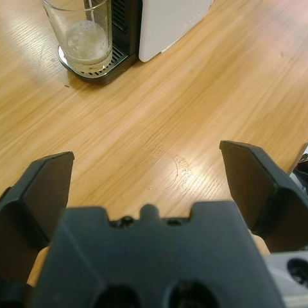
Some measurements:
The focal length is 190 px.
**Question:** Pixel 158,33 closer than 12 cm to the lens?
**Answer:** no

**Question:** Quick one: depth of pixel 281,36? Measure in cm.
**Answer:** Roughly 38.9 cm.

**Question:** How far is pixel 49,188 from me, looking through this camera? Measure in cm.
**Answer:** It's about 8.8 cm away.

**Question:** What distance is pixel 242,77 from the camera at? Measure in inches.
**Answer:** Its depth is about 13.3 in.

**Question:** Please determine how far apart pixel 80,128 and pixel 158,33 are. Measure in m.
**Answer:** It comes to 0.174 m.

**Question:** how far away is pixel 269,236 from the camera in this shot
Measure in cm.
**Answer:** Around 8.4 cm.

